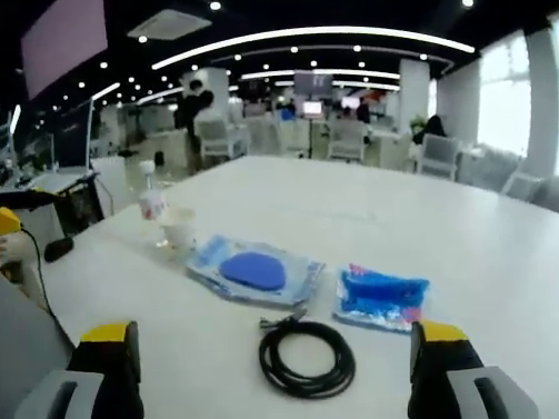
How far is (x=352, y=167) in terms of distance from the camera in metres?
1.078

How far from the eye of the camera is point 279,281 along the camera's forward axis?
1.139 feet

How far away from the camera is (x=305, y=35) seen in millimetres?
4085

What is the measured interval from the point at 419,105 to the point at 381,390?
19.269 feet

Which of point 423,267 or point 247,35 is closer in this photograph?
point 423,267

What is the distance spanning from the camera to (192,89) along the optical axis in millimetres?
3302

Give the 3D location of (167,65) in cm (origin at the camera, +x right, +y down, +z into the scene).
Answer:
(-262.2, -349.4, 439.4)

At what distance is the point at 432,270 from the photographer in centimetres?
36.3

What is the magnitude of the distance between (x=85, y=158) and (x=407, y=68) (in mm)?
6036

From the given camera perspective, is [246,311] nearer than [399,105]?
Yes

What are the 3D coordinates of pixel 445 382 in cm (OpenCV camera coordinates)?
(6.0, 6.0, 5.0)

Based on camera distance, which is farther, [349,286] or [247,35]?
[247,35]

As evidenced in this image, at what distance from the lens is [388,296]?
293 millimetres

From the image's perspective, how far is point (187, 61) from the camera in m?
4.554

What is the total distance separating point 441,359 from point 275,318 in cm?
25.8

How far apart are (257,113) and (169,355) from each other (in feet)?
12.453

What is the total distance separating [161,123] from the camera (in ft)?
16.024

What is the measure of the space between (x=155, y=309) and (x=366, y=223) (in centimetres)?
48.2

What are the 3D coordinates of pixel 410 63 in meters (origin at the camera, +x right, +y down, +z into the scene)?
(3.076, -3.450, 4.125)

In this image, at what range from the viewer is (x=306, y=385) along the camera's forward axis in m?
0.190

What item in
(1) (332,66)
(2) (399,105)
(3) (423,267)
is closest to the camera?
(3) (423,267)

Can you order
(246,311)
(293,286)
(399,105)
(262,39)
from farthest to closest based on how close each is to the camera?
(399,105) → (262,39) → (293,286) → (246,311)

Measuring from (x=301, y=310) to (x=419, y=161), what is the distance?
8.603 feet
